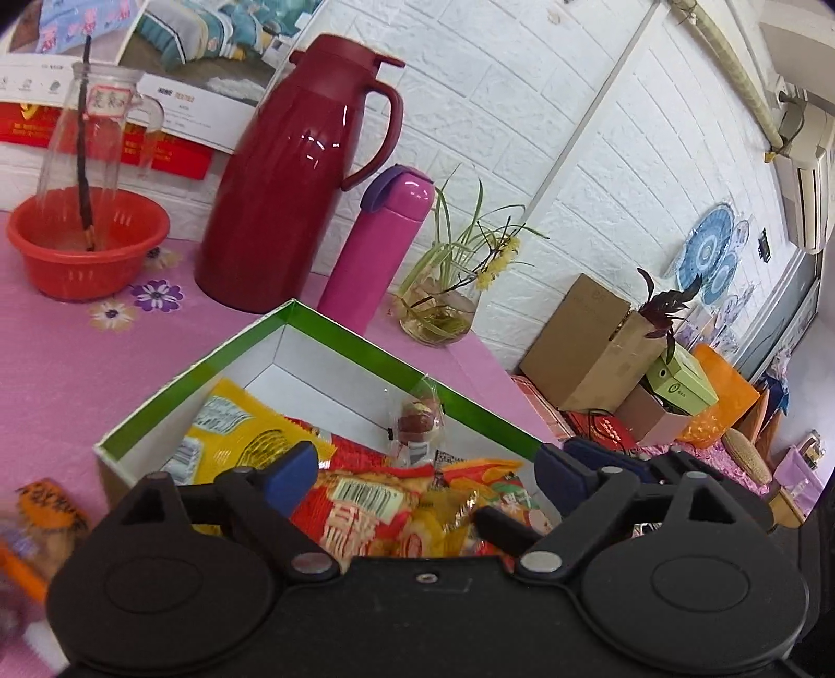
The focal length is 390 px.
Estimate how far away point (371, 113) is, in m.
0.42
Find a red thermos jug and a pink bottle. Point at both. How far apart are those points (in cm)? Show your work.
Red thermos jug: pixel (285, 177), depth ≈ 32.8 cm
Pink bottle: pixel (398, 198), depth ≈ 34.5 cm
Offset across the image ≈ 11.2 cm
Depth offset = 34.5 − 32.8 = 1.7 cm
Distance = √(offset across the image² + depth offset²) = √(11.2² + 1.7²) = 11.3 cm
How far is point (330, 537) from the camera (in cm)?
16.2
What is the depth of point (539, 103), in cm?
47.6
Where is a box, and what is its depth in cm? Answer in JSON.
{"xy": [593, 351], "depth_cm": 70.3}
